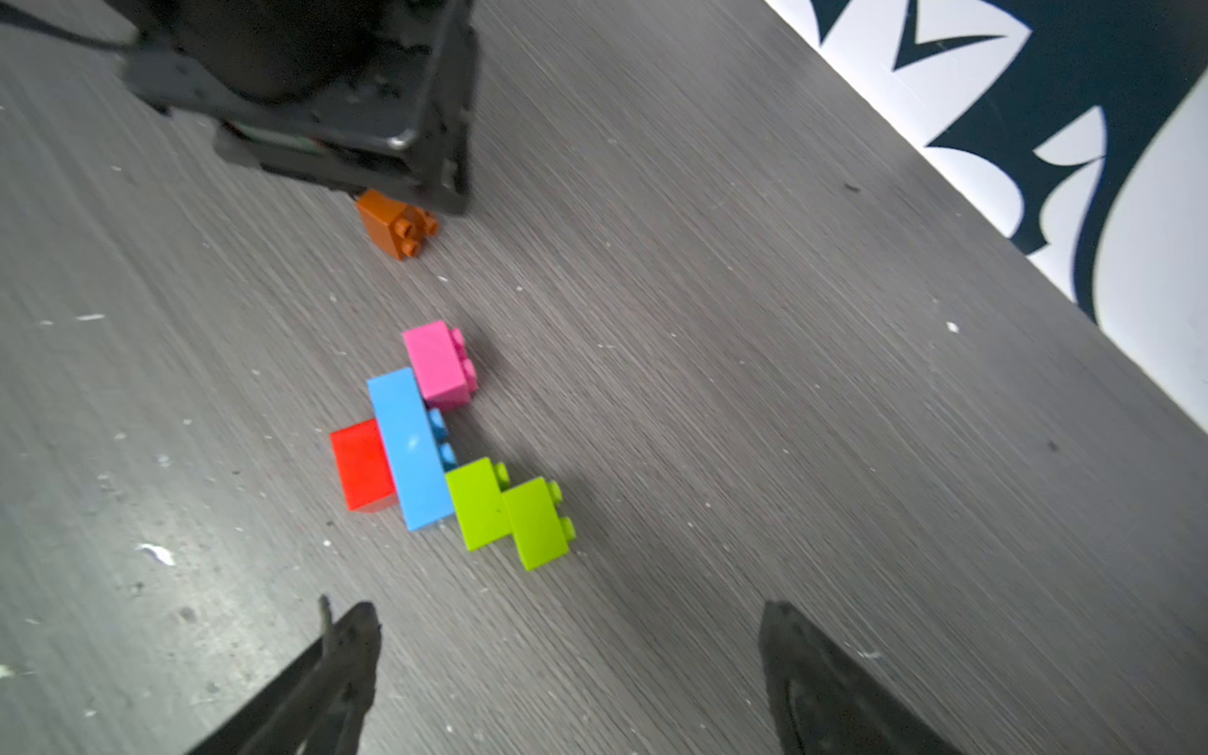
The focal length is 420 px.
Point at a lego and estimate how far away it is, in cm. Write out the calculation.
Pixel: (413, 431)
Endpoints: (396, 371), (438, 520)
Span in pixels = sqrt((438 - 396)^2 + (520 - 371)^2) = 155 px
Physical span ≈ 6.2 cm
Distance = focal length * physical span / span in pixels = 420 * 6.2 / 155 = 16.8 cm
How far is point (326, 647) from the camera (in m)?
0.078
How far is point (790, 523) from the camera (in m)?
0.225
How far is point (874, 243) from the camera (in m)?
0.301
